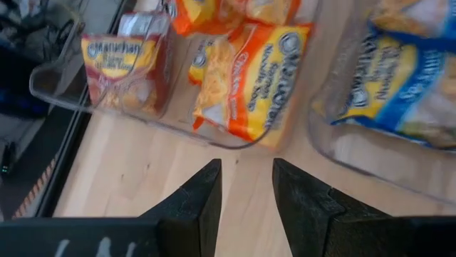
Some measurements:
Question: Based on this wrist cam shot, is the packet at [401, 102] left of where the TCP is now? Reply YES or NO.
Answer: NO

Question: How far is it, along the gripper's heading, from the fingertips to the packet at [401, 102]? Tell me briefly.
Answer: 92 mm in the pointing direction.

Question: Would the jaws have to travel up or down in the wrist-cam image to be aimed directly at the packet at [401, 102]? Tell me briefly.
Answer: Should be up.

